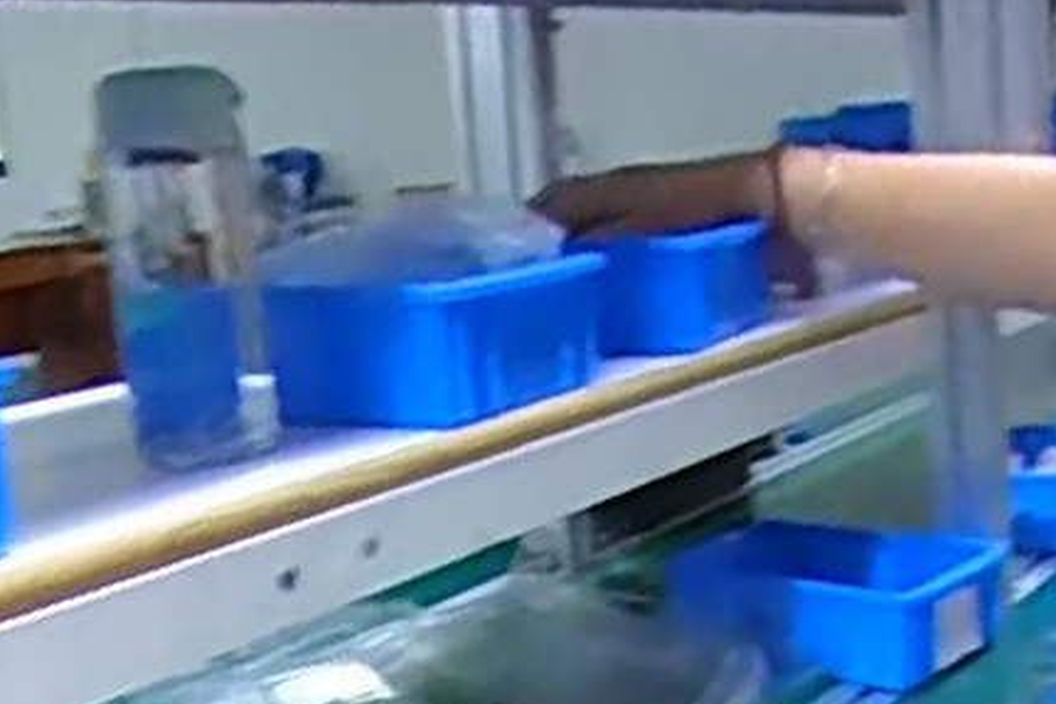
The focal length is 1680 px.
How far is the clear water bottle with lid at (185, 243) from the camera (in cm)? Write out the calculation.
Edge pixels: (161, 66), (214, 464)
Physical size ~ 16.5 cm
Size in pixels = sqrt((214 - 161)**2 + (464 - 66)**2) = 402 px
Depth = focal length * physical size / size in pixels = 1680 * 16.5 / 402 = 69.0 cm
